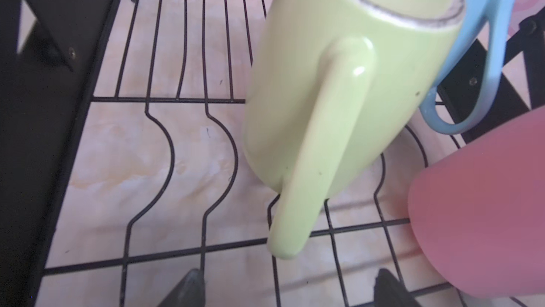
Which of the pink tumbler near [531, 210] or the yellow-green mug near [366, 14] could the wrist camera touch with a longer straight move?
The pink tumbler.
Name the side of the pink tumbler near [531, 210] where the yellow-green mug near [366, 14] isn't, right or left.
Right.
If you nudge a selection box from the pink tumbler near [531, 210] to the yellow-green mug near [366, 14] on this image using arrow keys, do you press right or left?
Left.
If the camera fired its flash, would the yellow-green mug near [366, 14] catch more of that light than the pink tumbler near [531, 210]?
Yes.
